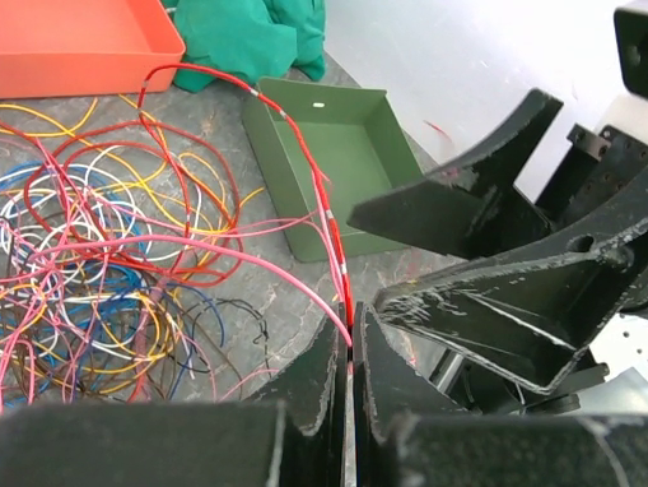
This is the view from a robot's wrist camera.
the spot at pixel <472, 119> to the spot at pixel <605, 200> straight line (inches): 21.0
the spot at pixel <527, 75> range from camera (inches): 25.1
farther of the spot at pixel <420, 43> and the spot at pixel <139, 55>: spot at pixel <420, 43>
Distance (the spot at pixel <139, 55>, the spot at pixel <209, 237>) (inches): 7.3
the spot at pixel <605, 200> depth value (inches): 8.2
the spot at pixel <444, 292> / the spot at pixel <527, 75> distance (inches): 21.8
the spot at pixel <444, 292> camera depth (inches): 7.4
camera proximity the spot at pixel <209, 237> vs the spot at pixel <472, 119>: spot at pixel <209, 237>
